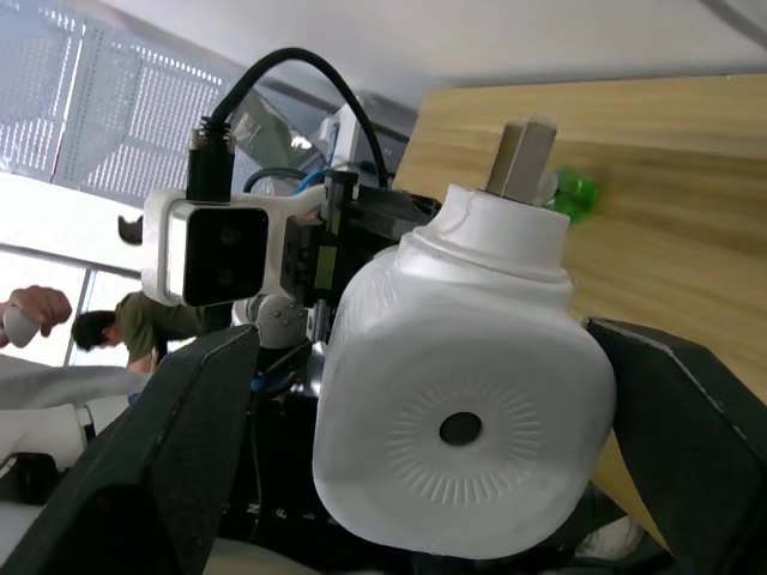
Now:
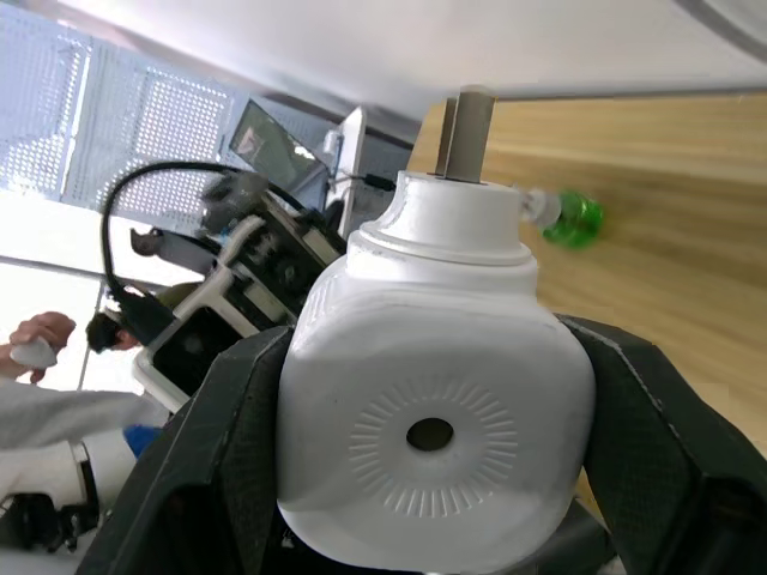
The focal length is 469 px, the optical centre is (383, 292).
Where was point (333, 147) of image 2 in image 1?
[329, 135]
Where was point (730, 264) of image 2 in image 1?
[718, 233]
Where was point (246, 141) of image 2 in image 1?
[241, 128]
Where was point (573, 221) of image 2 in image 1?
[568, 197]
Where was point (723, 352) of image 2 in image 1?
[710, 316]
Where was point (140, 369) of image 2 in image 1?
moved
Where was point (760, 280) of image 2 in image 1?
[746, 247]
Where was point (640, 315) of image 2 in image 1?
[632, 285]
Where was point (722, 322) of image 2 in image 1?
[710, 288]
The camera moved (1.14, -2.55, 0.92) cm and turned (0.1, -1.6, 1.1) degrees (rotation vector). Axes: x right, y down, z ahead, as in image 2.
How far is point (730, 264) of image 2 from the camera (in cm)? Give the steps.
In image 1: (718, 233)
Lens distortion: small
Corrected for the turn = (718, 233) rotated by (-0.1, 1.6, -1.1) degrees = (737, 226)
Disparity in y = 226 - 264 = -38 px
Pixels from centre = 226 - 292 = -66 px
Depth = (focal length × move down - pixels from centre × move ahead) / disparity = (469 × (-2.55) - (-66) × 0.92) / (-38) = (-1195.95 - (-60.72)) / (-38) = -1135.23 / (-38) = 29.9 cm
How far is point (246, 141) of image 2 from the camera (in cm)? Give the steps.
In image 1: (241, 128)
Lens distortion: small
Corrected for the turn = (241, 128) rotated by (-0.1, 1.6, -1.1) degrees = (252, 133)
Disparity in y = 133 - 141 = -8 px, too small to triangulate
Depth ≈ 115.2 cm
